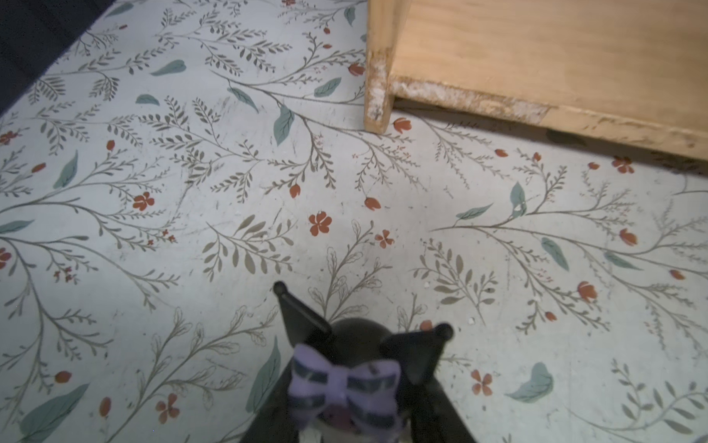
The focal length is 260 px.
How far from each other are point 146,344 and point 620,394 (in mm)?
263

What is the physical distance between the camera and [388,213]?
183 millimetres

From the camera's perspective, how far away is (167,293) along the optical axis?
0.528 feet

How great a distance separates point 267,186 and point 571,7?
9.10 inches

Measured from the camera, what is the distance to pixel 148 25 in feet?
0.883

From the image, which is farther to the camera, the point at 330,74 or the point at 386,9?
the point at 330,74

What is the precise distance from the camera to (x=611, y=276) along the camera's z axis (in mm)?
164

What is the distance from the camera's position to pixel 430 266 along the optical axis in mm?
167

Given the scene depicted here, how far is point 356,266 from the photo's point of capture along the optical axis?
16.7 centimetres

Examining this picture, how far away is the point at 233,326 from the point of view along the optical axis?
0.153 meters

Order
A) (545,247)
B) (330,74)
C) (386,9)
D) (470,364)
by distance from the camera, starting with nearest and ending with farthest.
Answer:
(386,9)
(470,364)
(545,247)
(330,74)

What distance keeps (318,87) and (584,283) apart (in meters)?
0.242

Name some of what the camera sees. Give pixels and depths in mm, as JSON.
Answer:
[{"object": "shelf", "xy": [546, 51], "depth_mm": 150}]

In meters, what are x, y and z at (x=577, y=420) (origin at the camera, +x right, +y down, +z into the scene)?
(0.117, 0.097, 0.134)

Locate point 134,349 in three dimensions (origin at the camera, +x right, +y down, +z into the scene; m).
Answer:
(-0.125, 0.068, 0.148)

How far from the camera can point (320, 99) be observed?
0.227 meters

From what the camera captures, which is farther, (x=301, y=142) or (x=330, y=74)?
(x=330, y=74)

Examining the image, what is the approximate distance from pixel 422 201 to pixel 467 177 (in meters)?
0.041
